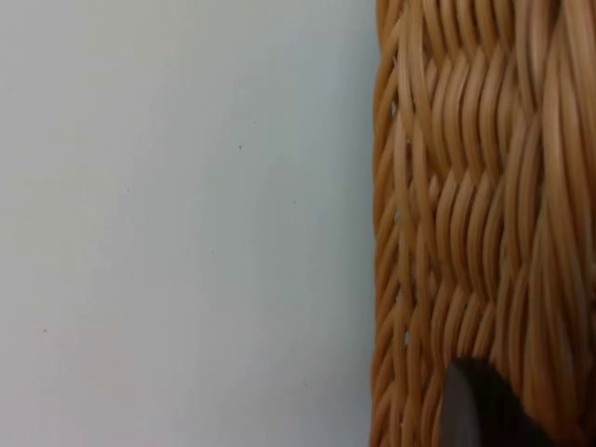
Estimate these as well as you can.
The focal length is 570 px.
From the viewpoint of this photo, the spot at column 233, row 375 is 0.260 meters away.
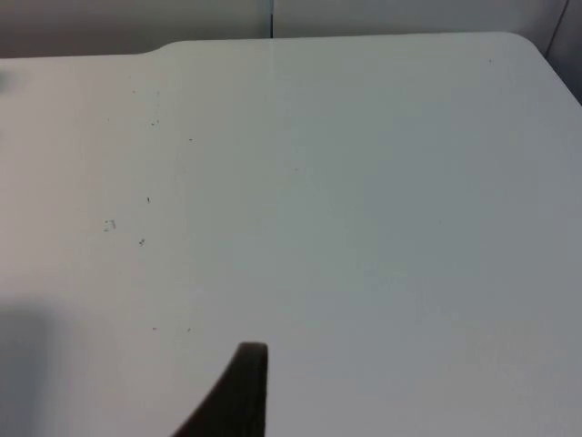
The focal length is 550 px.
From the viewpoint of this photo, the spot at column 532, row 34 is 0.802 meters away.
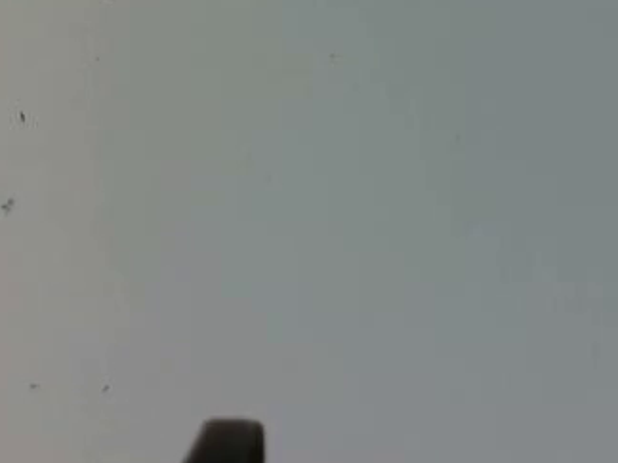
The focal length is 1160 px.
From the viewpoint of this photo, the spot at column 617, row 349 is 0.457 meters away.
